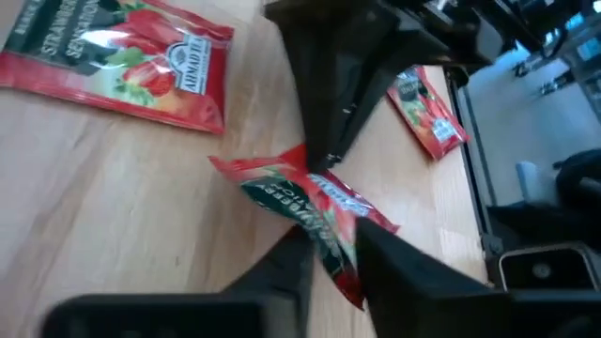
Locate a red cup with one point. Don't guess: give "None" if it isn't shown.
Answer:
None
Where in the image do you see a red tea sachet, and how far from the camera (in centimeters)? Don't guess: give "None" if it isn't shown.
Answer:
x=315, y=202, 10 cm
